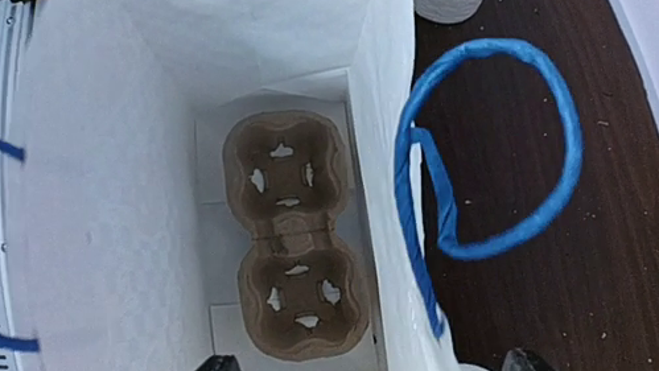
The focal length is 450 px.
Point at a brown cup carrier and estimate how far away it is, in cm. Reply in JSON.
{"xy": [300, 281], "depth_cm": 40.1}
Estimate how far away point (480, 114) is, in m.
0.464
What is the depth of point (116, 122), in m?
0.224
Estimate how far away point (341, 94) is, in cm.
41.7
